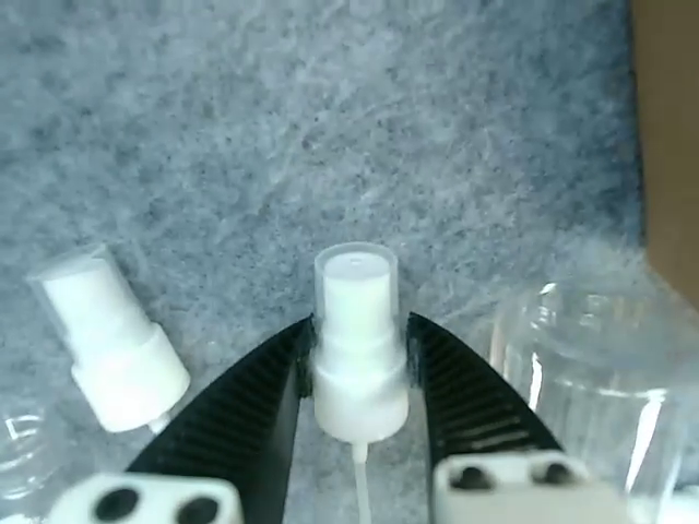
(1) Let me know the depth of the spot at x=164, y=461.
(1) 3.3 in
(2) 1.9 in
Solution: 1
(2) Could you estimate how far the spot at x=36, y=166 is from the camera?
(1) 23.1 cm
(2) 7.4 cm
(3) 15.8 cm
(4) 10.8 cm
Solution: 4
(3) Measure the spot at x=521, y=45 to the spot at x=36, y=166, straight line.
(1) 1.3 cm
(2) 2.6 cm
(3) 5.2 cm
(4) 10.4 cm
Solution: 4
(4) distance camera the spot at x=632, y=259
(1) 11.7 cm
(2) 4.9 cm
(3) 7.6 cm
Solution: 1
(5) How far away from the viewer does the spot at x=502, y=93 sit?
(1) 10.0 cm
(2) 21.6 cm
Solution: 1
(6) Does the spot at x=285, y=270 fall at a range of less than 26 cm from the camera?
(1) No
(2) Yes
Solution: 2
